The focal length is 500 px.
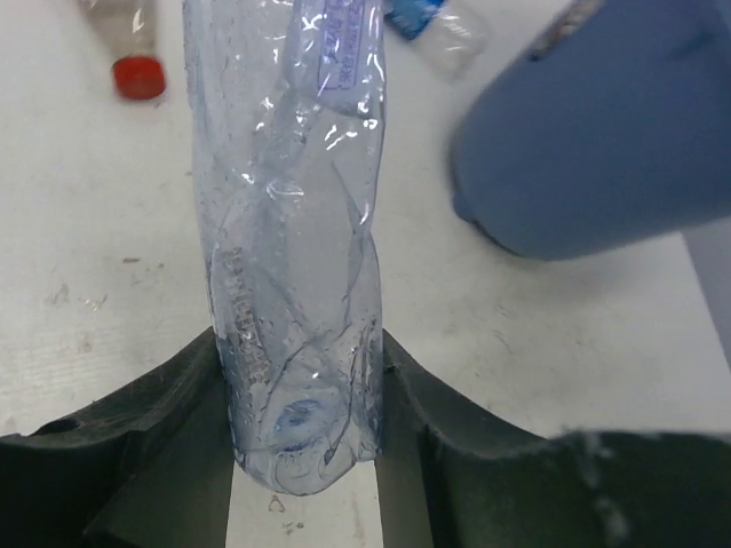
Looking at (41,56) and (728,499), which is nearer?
(728,499)

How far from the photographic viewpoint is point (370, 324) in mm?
93

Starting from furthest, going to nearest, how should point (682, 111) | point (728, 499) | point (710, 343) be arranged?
1. point (710, 343)
2. point (682, 111)
3. point (728, 499)

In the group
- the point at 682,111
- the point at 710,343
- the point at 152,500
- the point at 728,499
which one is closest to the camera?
the point at 728,499

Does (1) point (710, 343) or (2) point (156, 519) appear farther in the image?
(1) point (710, 343)

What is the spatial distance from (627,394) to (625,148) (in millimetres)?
334

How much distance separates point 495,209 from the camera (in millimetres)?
477

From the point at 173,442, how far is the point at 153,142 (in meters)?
0.367

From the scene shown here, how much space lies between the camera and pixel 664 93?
0.318 meters

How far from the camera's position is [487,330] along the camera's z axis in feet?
1.664

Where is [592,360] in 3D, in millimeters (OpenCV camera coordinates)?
(248, 96, 567)

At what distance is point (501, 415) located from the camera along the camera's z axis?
488 millimetres

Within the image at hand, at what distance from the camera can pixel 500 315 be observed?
0.521m

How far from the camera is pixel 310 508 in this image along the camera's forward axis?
376 mm

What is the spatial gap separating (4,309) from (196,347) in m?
0.281

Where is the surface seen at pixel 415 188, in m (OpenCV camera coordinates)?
(0.050, -0.087, 0.511)

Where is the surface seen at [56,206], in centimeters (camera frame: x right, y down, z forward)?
(-22.7, -5.0, 34.3)

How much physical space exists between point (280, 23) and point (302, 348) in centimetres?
5.3

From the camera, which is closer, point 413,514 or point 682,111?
point 413,514

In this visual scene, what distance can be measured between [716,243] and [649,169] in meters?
0.470

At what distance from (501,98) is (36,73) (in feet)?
1.242

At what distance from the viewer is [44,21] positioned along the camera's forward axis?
0.373m

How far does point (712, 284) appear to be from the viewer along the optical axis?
28.91 inches
